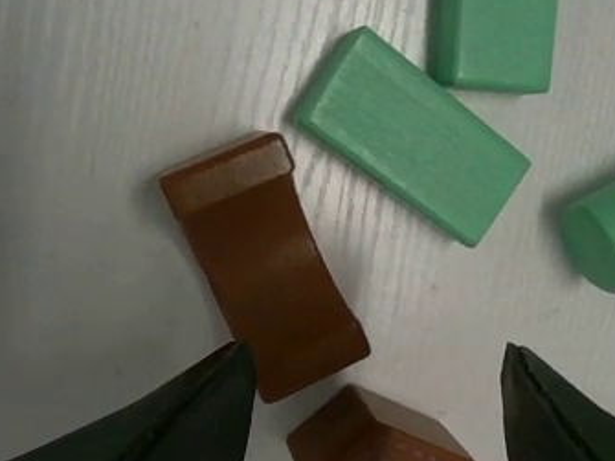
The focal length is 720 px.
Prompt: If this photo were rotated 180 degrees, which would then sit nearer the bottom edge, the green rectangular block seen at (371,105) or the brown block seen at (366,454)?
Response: The green rectangular block.

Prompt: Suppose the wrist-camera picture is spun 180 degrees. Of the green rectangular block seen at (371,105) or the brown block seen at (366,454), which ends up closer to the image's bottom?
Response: The green rectangular block.

